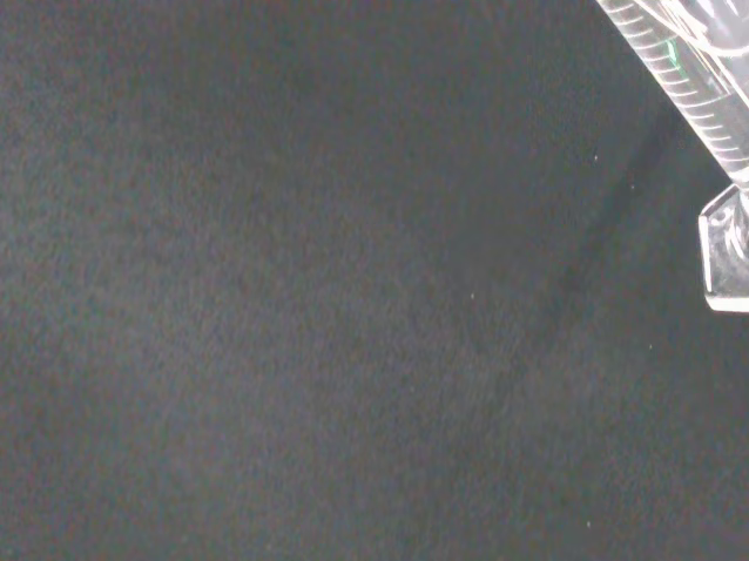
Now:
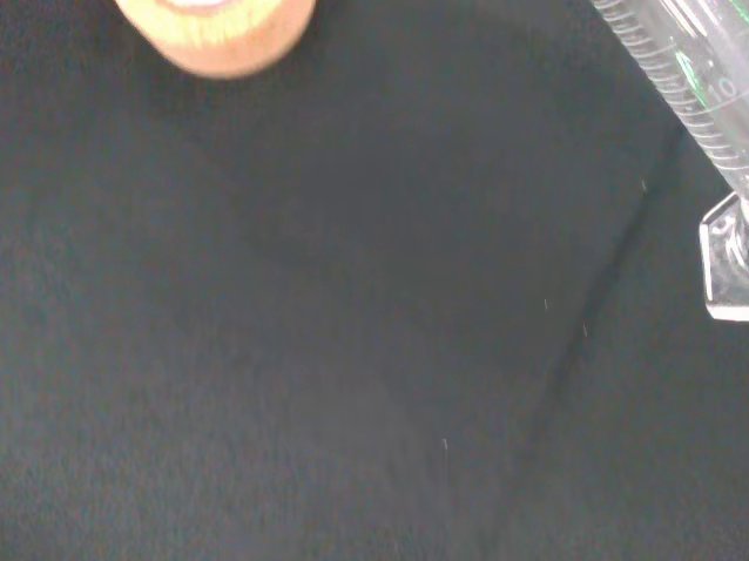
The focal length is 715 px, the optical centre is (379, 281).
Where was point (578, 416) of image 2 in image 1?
[611, 268]
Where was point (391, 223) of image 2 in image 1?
[431, 42]
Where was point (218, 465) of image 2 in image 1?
[228, 303]
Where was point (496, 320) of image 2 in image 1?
[538, 164]
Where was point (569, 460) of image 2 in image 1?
[596, 312]
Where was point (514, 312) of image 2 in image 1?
[559, 155]
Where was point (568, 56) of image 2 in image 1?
out of view
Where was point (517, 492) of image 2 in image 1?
[539, 341]
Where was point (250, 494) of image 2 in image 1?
[263, 334]
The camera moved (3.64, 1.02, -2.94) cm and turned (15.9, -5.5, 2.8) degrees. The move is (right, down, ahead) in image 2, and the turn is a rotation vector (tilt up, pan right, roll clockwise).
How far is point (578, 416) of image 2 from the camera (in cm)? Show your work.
Same point in image 1: (611, 268)
Lens distortion: small
Corrected for the turn = (611, 268) rotated by (-15.9, 5.5, -2.8) degrees = (703, 460)
Parallax in x = 703 − 578 = 125 px
Pixels from centre = 703 − 379 = 324 px
Depth = (focal length × move right − pixels from centre × move ahead) ÷ parallax = (715 × 3.64 − 324 × (-2.94)) ÷ 125 = (2602.6 − (-952.56)) ÷ 125 = 3555.16 ÷ 125 = 28.4 cm
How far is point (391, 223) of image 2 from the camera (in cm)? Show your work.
Same point in image 1: (431, 42)
Lens distortion: small
Corrected for the turn = (431, 42) rotated by (-15.9, 5.5, -2.8) degrees = (490, 244)
Parallax in x = 490 − 391 = 99 px
Pixels from centre = 490 − 379 = 111 px
Depth = (focal length × move right − pixels from centre × move ahead) ÷ parallax = (715 × 3.64 − 111 × (-2.94)) ÷ 99 = (2602.6 − (-326.34)) ÷ 99 = 2928.94 ÷ 99 = 29.6 cm
